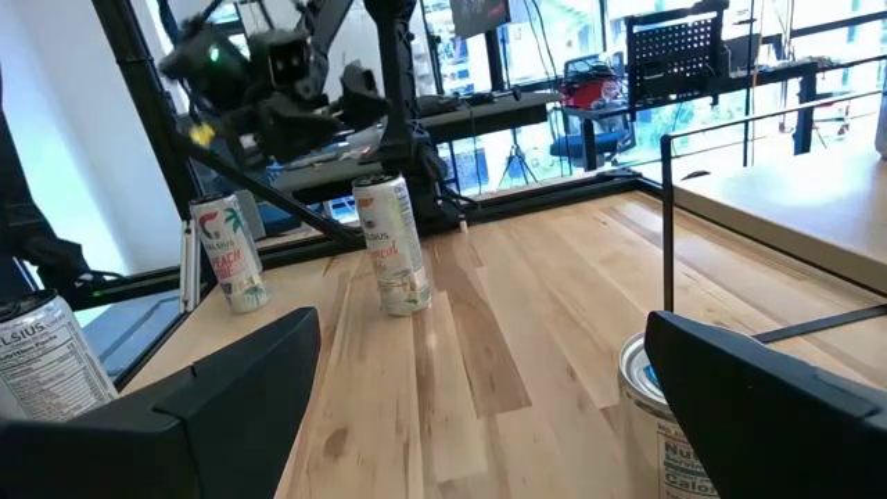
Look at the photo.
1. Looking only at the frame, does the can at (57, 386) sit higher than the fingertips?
No.
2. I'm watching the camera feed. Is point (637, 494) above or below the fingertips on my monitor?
Below.
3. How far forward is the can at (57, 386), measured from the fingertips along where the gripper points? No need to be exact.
14 centimeters.
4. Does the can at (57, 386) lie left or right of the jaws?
Left.
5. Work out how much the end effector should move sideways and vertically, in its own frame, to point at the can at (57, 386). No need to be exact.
Left by 27 centimeters, down by 13 centimeters.
